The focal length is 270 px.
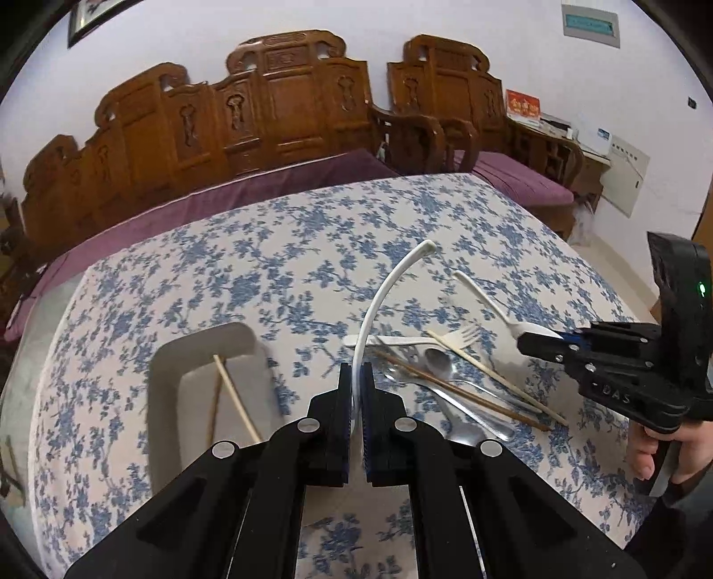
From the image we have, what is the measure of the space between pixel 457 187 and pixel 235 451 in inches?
26.03

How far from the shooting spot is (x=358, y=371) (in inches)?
4.58

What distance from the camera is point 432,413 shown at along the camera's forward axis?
0.236 meters

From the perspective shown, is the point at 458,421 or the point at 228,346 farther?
the point at 228,346

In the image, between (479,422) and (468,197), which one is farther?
(468,197)

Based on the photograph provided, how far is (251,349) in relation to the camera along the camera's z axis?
0.278 m

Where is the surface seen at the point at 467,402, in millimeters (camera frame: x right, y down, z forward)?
(109, 97, 239)

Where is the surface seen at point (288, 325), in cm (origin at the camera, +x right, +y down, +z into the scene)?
(-7.9, 2.7, 31.4)

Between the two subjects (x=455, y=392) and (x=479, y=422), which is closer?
(x=479, y=422)

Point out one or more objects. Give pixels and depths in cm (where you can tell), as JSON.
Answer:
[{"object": "white plastic fork", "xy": [459, 338], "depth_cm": 28.9}, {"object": "grey tray", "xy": [156, 378], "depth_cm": 21.5}, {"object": "white ladle", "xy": [379, 294]}, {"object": "blue floral cloth", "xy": [312, 249], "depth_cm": 41.4}, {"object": "metal spoon", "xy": [439, 361], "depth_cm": 26.4}]

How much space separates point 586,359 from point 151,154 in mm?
1448

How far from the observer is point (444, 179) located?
613 mm

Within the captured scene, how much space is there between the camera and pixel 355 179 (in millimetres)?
878

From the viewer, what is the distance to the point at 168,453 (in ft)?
0.595

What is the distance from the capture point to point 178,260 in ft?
1.386

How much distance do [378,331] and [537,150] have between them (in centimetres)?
139.2

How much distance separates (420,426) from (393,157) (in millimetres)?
1038

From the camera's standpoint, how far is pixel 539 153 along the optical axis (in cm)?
99.9
